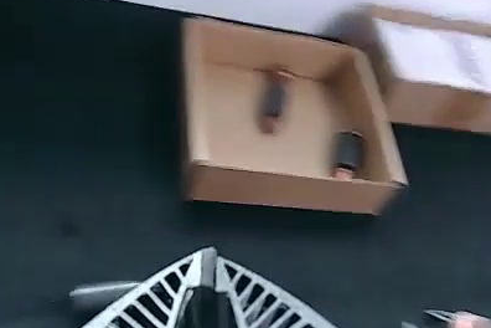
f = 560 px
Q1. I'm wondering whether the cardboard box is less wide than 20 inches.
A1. yes

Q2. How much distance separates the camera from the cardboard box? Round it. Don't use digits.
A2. sixteen inches

